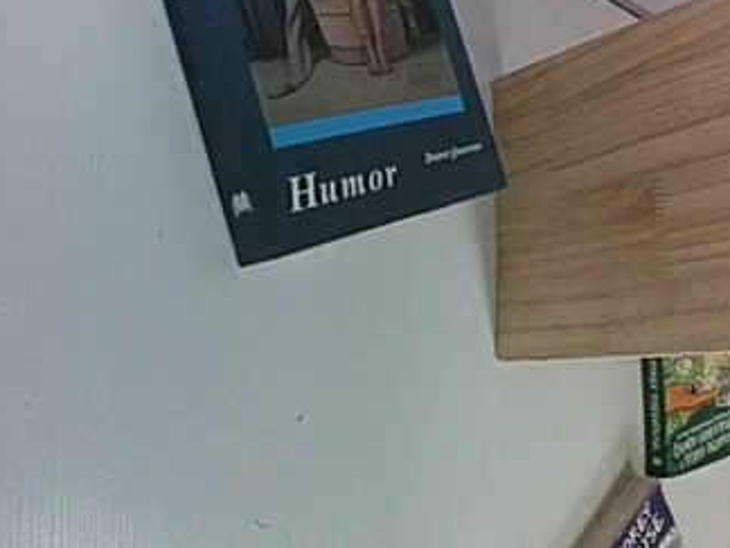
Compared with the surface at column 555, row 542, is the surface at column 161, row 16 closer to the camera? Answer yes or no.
yes
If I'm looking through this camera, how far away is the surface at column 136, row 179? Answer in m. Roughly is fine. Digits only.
0.37
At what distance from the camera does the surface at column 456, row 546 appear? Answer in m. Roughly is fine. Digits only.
0.47
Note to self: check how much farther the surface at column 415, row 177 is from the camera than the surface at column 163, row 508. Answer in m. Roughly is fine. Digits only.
0.07
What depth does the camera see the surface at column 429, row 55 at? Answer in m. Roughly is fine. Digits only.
0.45
